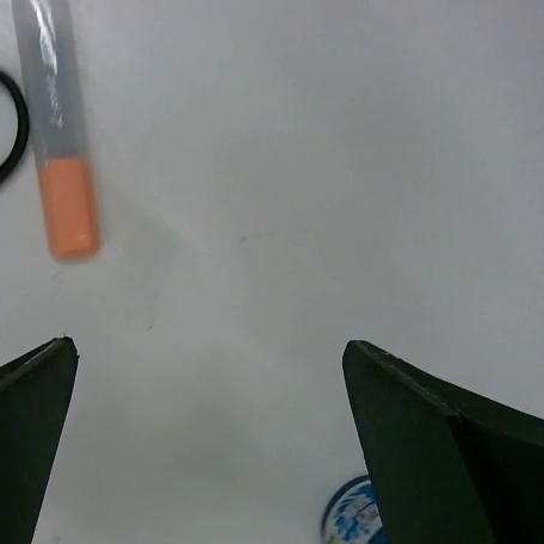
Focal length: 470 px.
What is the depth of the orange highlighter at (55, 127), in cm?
21.2
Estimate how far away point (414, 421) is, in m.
0.097
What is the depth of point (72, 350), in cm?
14.9
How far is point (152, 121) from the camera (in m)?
0.227
